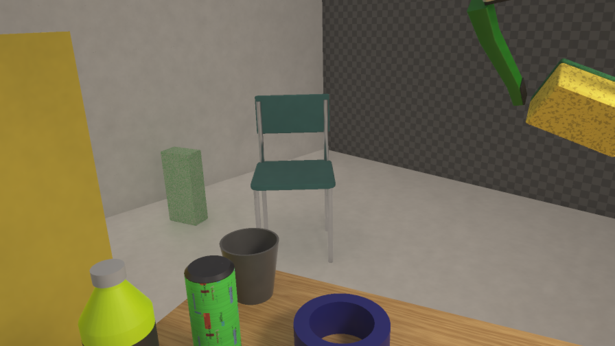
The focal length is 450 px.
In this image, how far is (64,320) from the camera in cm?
84.3

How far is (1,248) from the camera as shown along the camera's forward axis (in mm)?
723

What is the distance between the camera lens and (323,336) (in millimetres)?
570

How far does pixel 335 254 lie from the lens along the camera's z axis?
253.6cm

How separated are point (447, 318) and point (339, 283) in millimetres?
1701

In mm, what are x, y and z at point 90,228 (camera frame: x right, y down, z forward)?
(-419, 107, 870)

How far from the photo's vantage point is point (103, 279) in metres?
0.406

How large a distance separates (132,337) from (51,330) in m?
0.527

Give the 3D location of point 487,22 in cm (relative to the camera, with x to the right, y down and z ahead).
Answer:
(15.5, -13.0, 38.8)

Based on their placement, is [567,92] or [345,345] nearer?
[567,92]

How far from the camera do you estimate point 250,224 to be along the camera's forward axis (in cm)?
292.7

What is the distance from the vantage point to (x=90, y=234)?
87.3cm

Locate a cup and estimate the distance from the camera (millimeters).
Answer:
(252,266), 607 millimeters

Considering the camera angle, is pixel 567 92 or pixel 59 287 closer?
pixel 567 92

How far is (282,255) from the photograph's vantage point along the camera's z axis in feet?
8.348

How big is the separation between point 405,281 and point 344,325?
178.1 centimetres

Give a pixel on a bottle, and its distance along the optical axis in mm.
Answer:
(117, 310), 411 mm

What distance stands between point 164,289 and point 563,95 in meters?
2.173

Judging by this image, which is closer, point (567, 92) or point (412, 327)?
point (567, 92)
